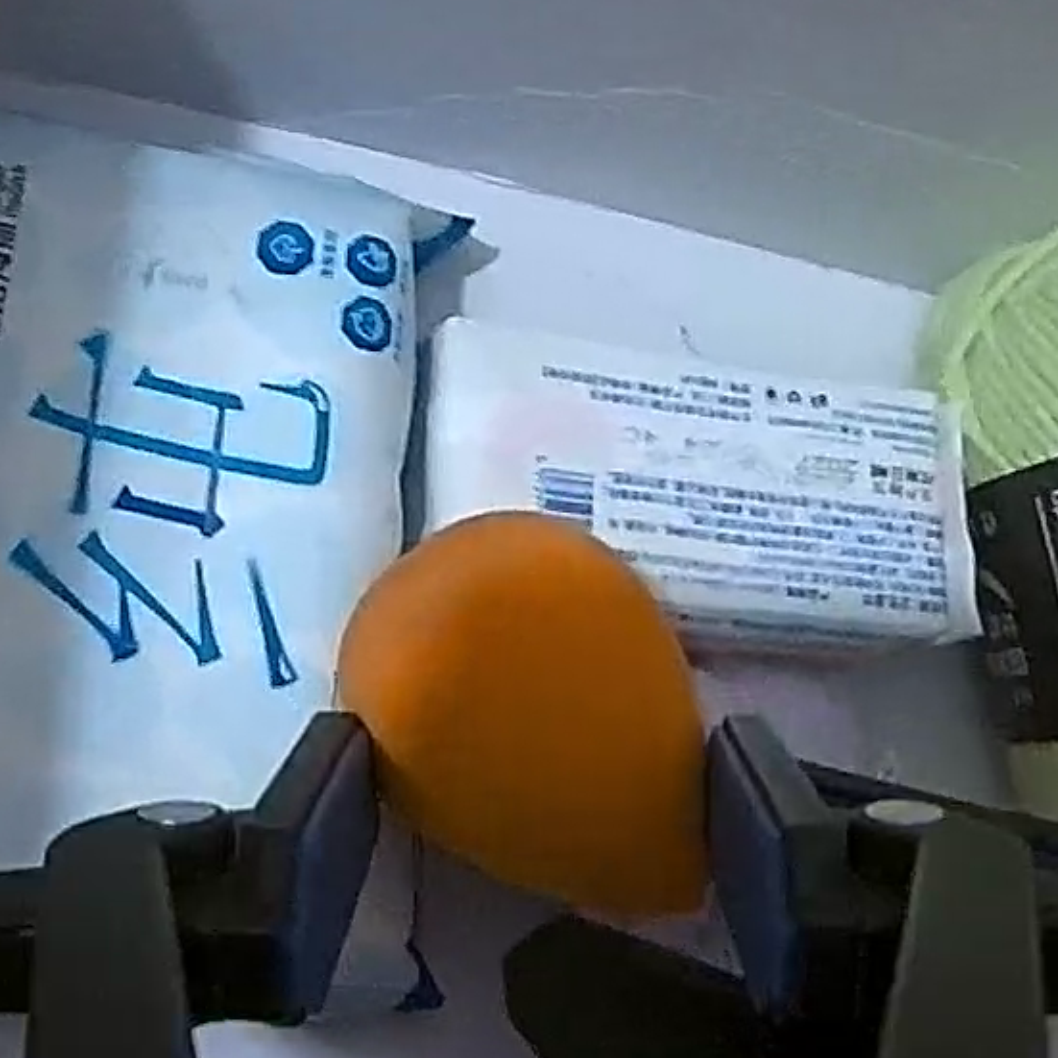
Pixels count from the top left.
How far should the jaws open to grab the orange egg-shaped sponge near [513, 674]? Something like 3.7 cm.
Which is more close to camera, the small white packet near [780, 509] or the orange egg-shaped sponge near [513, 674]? The orange egg-shaped sponge is the nearer one.
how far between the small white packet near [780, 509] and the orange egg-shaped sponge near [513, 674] Best guess: 6.9 cm.
